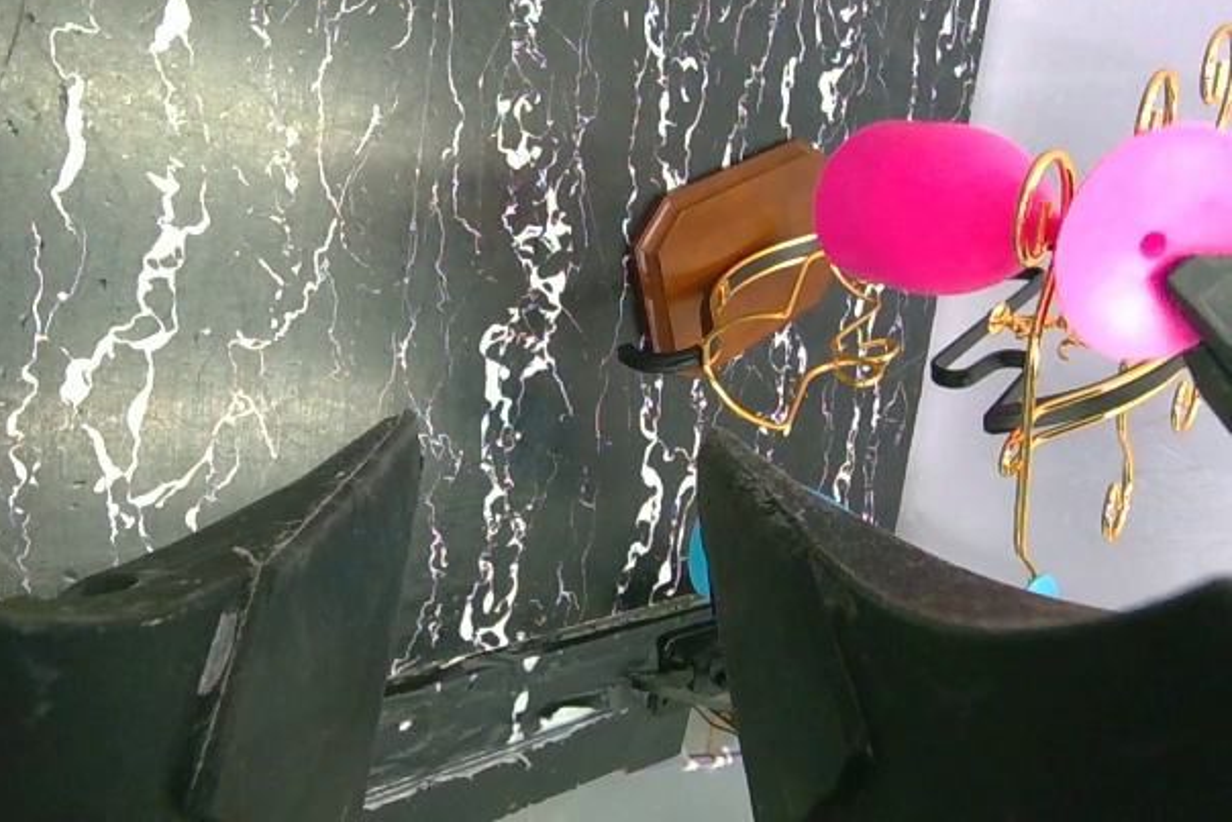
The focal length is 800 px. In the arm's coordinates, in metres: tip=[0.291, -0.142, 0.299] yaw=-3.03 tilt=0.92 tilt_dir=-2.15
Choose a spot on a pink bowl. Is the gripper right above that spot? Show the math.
Pink bowl: at (1153, 209)
Where the gripper would land: (167, 280)
Error right in the picture ~ 0.213 m
Error up in the picture ~ 0.037 m
Picture right, in the arm's axes = (cos(yaw), sin(yaw)) = (cos(-3.03), sin(-3.03)) = (-0.994, -0.111)
Picture up, in the arm's axes = (-sin(yaw), cos(yaw)) = (0.111, -0.994)
Move = error right * picture right + error up * picture up = 0.213 * (-0.994, -0.111) + 0.037 * (0.111, -0.994) = (-0.208, -0.060) m
Target = tip + move = (0.291, -0.142) + (-0.208, -0.060) = (0.083, -0.202) m
Distance to move = sqrt((-0.208)**2 + (-0.060)**2) = 0.216 m
Lined up (within 0.02 m)? 0.216 >= 0.02, so no
